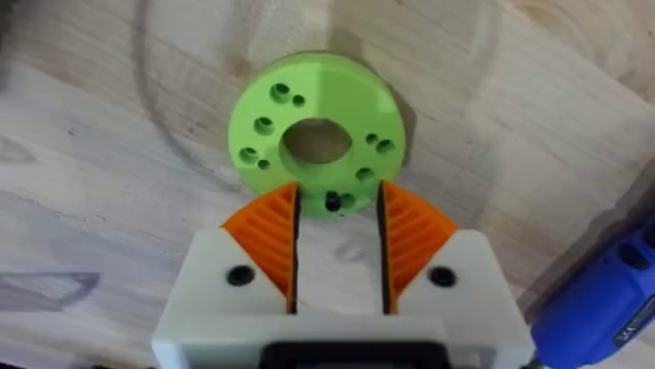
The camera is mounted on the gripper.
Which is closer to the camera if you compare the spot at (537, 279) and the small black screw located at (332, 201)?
The small black screw located at (332, 201).

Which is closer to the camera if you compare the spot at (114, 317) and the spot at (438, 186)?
The spot at (438, 186).

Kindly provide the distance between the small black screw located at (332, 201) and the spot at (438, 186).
0.068 m.

